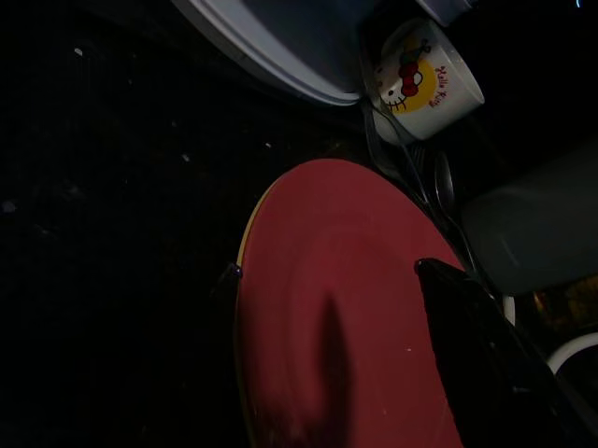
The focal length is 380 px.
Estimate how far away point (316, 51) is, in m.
0.266
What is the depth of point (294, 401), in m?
0.134
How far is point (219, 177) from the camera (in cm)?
18.0
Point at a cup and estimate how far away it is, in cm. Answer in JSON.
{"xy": [428, 88], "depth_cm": 29.3}
